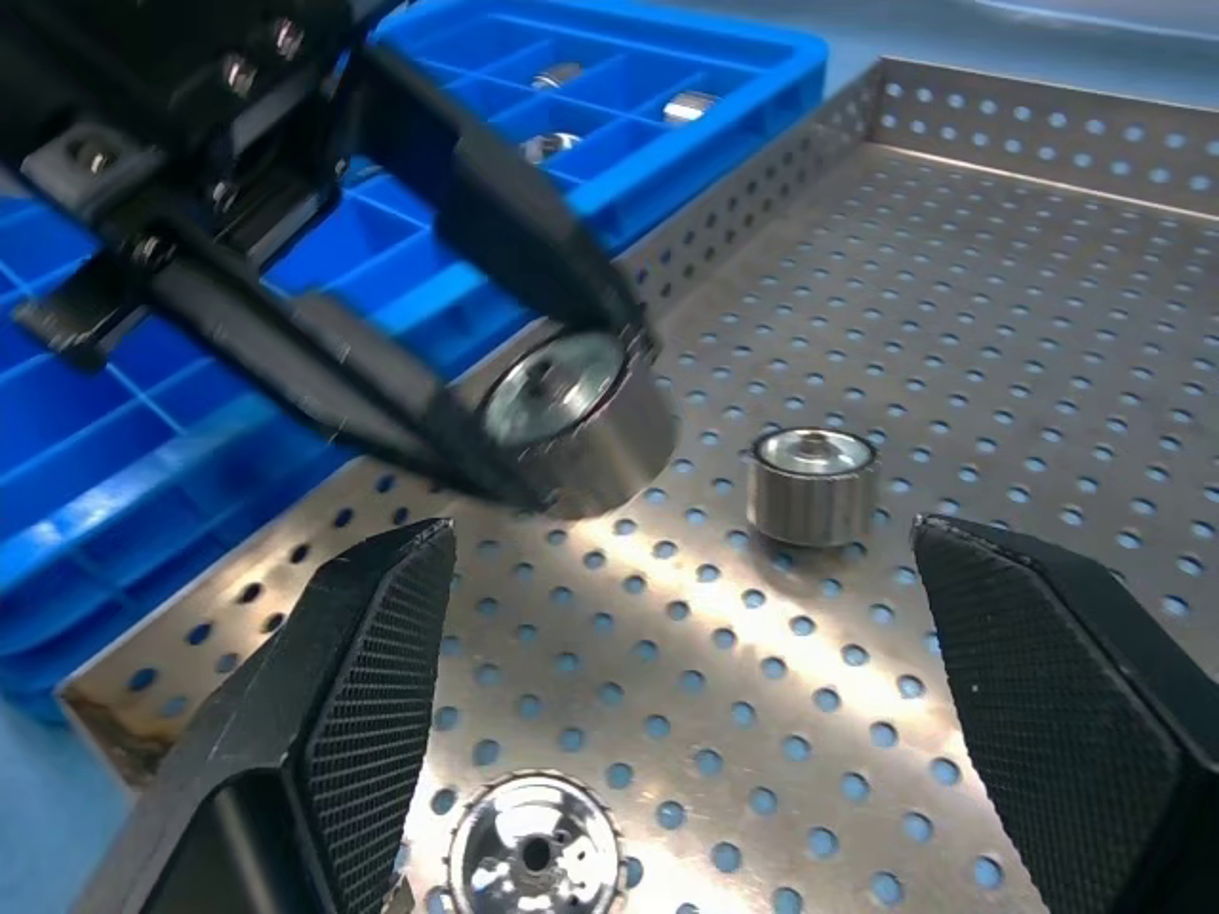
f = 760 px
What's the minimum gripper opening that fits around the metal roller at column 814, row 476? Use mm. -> I'd put it at 36 mm.
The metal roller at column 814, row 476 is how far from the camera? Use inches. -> 8.1 in.
